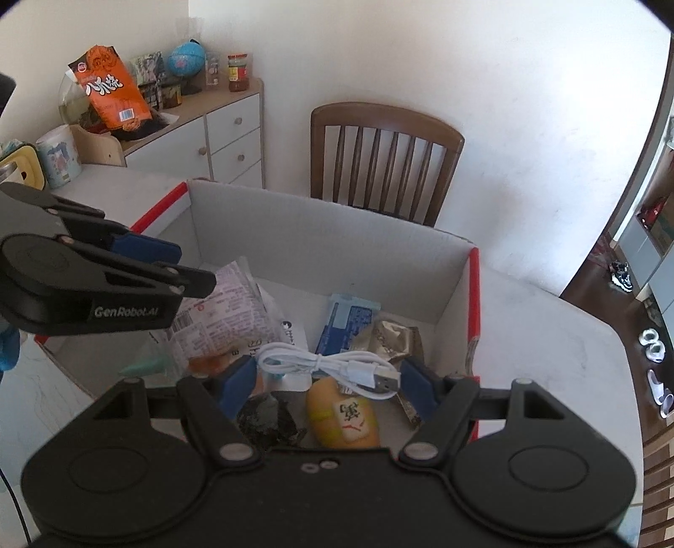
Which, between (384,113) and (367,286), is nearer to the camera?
(367,286)

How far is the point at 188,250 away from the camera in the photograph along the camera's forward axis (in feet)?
1.02

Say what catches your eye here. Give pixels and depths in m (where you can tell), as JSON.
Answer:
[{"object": "yellow packet", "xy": [341, 413], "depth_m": 0.196}, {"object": "orange snack bag", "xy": [110, 93], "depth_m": 0.458}, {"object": "white drawer cabinet", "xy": [223, 135], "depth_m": 0.839}, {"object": "patterned cup", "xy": [59, 156]}, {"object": "cable", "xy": [333, 367]}]

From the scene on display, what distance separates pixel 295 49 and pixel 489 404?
42.55 inches

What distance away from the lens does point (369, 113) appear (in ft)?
2.64

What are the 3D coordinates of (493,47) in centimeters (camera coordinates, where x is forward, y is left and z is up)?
(58.7, -45.4, 66.8)

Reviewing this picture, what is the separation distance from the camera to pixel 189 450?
53mm

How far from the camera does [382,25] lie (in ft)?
2.17

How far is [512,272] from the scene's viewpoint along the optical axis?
1063mm

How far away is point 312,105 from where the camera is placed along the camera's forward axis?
92.2 centimetres

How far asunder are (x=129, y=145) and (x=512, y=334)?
2.578 ft

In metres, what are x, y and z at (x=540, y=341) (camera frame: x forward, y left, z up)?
(0.307, -0.250, -0.063)

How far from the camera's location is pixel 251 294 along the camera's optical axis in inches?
8.95

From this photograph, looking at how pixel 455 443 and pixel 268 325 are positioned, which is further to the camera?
pixel 268 325

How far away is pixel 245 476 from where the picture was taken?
49 millimetres

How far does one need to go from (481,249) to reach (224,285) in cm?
106.4

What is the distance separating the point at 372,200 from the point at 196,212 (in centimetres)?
81.1

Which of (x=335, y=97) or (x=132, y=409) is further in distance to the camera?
(x=335, y=97)
